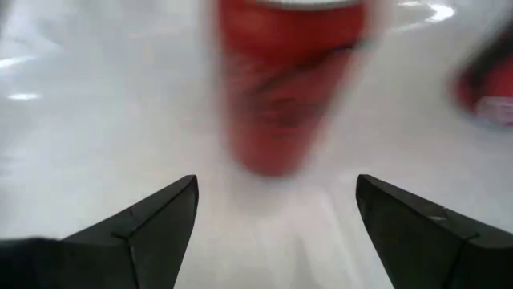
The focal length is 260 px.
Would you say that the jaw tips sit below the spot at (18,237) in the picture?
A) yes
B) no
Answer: B)
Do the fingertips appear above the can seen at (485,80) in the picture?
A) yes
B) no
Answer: B)
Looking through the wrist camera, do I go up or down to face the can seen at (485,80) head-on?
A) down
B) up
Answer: B)
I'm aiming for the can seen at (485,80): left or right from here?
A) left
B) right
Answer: B)
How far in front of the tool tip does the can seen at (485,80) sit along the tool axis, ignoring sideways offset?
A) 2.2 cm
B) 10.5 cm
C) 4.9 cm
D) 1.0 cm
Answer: B)
